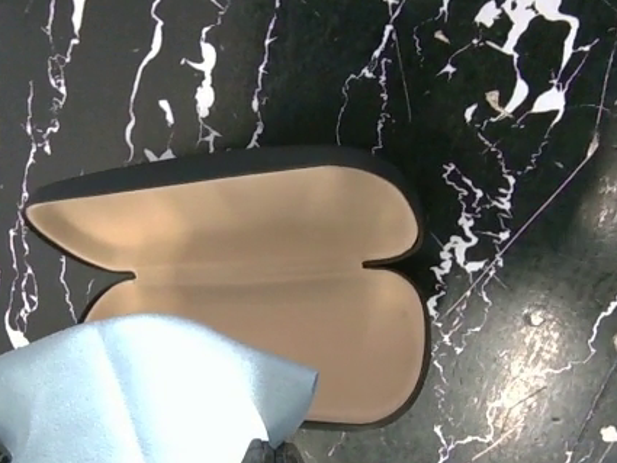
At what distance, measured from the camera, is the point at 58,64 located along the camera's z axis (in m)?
0.256

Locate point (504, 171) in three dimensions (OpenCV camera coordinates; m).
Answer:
(0.067, -0.020, 0.200)

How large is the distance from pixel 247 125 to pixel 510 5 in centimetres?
10.3

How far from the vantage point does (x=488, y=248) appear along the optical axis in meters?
0.212

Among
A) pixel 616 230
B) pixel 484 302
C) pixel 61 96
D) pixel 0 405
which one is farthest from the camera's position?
pixel 61 96

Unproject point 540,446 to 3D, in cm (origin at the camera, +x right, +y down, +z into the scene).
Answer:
(9.6, 8.9, 23.3)

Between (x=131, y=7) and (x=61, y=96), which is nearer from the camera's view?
(x=131, y=7)

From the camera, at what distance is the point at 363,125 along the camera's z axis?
213 millimetres

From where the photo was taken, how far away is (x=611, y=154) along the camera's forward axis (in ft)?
0.609

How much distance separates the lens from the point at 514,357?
22.4 centimetres

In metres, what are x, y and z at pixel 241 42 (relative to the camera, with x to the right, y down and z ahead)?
(-0.026, -0.071, 0.220)

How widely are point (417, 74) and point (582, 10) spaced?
0.052m

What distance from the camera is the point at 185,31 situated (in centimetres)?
22.7

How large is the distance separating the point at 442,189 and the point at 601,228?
0.178 feet

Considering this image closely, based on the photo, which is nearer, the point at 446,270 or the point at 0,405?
the point at 0,405

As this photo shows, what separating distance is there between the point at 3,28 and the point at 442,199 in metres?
0.213

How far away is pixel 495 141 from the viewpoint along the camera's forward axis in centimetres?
19.8

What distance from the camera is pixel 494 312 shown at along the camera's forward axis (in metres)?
0.220

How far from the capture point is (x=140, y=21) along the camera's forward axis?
0.764ft

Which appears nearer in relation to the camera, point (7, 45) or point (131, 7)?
point (131, 7)

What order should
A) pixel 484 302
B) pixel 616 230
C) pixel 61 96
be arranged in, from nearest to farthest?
pixel 616 230 < pixel 484 302 < pixel 61 96

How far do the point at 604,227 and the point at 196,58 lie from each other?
6.40 inches

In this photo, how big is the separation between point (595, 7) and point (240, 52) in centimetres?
12.0
